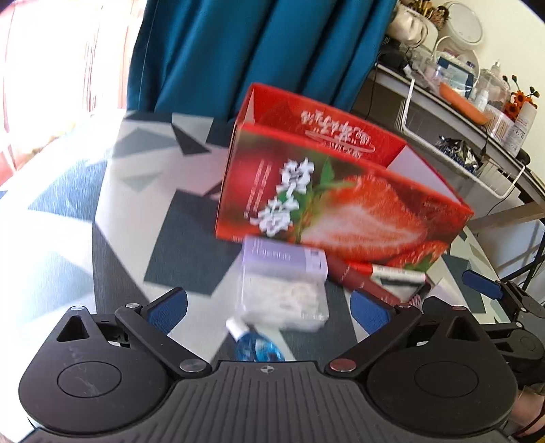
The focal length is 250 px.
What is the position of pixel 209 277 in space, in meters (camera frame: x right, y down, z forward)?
(-0.054, 0.045, 0.235)

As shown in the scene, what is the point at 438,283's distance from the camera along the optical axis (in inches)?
11.04

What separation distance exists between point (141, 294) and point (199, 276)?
5.9cm

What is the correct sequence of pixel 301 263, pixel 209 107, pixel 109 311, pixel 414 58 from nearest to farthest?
pixel 109 311, pixel 301 263, pixel 209 107, pixel 414 58

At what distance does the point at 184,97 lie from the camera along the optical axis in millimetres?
466

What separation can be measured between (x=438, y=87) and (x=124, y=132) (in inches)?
26.77

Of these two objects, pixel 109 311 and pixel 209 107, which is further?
pixel 209 107

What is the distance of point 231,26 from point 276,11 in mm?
83

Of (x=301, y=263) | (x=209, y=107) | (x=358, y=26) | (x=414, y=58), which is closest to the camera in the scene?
(x=301, y=263)

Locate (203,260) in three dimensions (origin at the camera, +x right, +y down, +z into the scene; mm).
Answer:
(-63, 31, 248)

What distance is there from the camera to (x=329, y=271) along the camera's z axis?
0.269 m

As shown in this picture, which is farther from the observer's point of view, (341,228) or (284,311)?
(341,228)

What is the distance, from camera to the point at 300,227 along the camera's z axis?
0.863ft

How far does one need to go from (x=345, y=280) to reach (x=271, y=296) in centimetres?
9.1

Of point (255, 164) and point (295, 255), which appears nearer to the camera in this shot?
point (255, 164)

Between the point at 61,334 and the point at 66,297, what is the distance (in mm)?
147

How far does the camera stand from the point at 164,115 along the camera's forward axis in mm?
486

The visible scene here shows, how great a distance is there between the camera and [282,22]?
34.0 cm

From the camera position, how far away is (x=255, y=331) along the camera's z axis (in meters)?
0.207

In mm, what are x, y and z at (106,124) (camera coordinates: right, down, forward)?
(-320, -210, 404)

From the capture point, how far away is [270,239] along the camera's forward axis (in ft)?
0.899

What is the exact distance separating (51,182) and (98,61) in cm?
55.2

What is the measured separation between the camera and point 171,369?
0.057 metres
